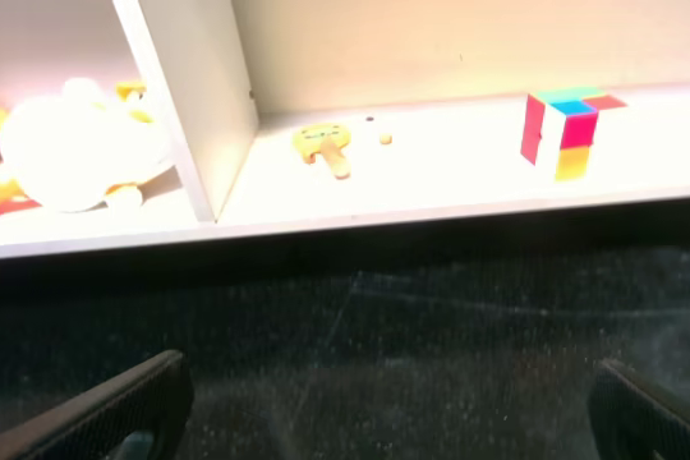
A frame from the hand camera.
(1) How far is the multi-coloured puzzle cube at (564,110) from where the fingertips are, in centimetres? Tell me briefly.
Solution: The distance separating the multi-coloured puzzle cube at (564,110) from the fingertips is 23.4cm.
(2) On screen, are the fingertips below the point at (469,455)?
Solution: No.
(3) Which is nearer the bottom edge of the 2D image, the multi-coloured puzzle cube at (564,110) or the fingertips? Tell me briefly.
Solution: The fingertips are closer to the bottom edge than the multi-coloured puzzle cube at (564,110).
